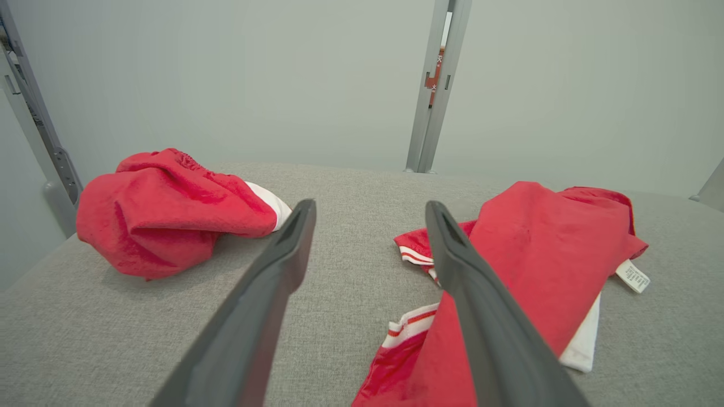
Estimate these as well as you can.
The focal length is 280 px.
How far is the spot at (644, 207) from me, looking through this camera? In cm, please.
Estimated at 44.6 centimeters.
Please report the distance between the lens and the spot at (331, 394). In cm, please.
The depth is 17.4 centimeters.
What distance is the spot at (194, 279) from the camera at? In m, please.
That's 0.237 meters.
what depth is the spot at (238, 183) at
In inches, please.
About 11.6 inches.
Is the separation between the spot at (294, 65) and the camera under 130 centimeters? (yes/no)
Yes.
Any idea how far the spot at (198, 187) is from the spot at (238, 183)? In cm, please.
They're about 4.8 centimeters apart.
